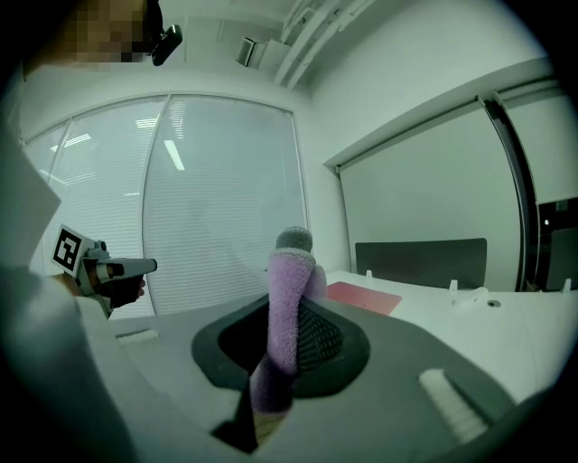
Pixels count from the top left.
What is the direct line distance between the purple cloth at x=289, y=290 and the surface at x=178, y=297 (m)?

1.070

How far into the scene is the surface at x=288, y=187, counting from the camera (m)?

1.160

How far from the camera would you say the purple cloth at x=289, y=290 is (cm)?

9.0

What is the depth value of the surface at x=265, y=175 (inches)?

42.8

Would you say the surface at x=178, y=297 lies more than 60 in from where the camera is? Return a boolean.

false

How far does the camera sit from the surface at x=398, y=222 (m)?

0.901

